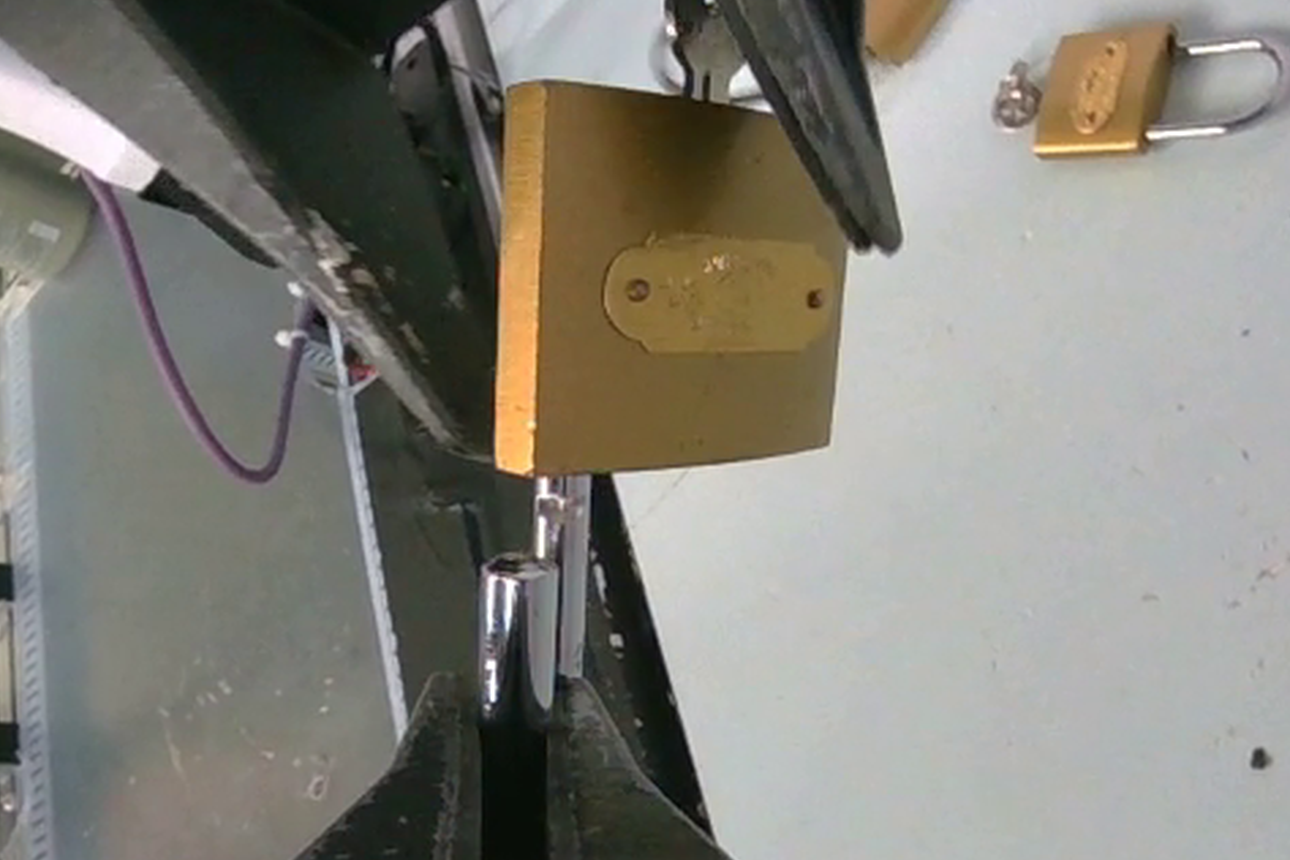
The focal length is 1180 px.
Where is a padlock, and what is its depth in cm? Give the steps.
Position in the image: (673, 243)
Edges: (667, 465), (679, 98)
Size in pixels = √((679 - 667)² + (465 - 98)²) = 367 px
True size ≈ 4.9 cm
Distance = focal length · true size / size in pixels = 1180 · 4.9 / 367 = 15.8 cm
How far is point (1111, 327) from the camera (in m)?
0.336
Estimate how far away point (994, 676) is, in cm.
34.3
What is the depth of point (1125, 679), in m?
0.319
